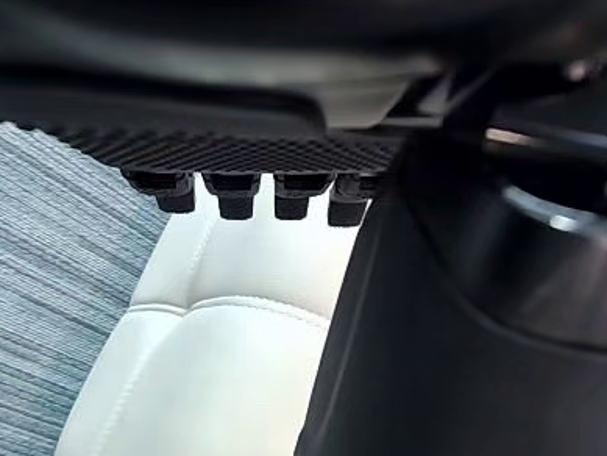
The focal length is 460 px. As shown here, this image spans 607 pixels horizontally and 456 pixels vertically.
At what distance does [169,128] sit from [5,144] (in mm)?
599

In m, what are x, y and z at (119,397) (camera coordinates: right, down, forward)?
(-0.168, 0.155, 0.403)

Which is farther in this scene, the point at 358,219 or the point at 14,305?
the point at 14,305

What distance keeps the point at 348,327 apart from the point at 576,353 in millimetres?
28

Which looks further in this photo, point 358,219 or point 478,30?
point 358,219

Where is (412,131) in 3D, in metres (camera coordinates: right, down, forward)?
(0.014, -0.012, 0.062)

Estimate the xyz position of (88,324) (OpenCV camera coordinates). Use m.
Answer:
(-0.287, 0.128, 0.594)

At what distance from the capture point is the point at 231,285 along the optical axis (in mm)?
380

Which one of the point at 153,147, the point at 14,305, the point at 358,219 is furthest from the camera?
the point at 14,305

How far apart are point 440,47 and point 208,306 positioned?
1.166 ft

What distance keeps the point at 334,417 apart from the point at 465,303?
0.028 metres

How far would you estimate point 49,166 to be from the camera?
1.892 ft

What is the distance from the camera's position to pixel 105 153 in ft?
0.266

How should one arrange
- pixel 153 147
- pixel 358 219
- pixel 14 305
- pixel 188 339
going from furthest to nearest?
pixel 14 305 > pixel 188 339 > pixel 358 219 > pixel 153 147

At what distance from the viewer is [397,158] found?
0.214 feet

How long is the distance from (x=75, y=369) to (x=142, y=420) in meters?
0.285

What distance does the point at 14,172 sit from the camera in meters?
0.551

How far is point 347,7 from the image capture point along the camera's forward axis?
4.6 centimetres

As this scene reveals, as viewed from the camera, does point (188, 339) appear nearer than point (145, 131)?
No

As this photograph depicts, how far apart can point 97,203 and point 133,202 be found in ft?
0.167

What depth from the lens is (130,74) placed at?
51mm

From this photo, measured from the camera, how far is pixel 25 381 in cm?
54.0

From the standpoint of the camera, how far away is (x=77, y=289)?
0.588 metres
